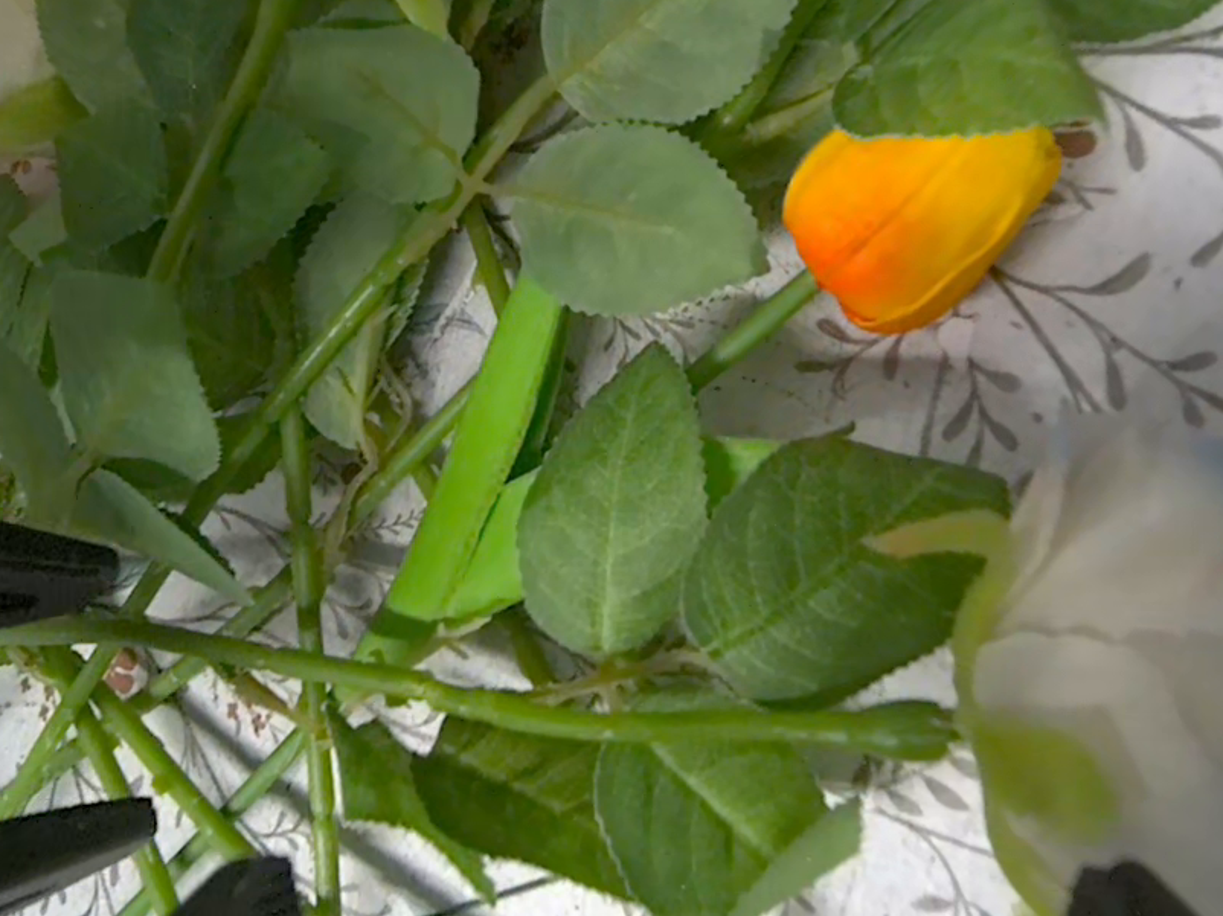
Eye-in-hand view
From this view, does the orange bud seen at x=903, y=212 appear narrower than 1.9 cm?
no
Which way sideways should the orange bud seen at x=903, y=212 move so that it sits halfway across the photo horizontally?
left
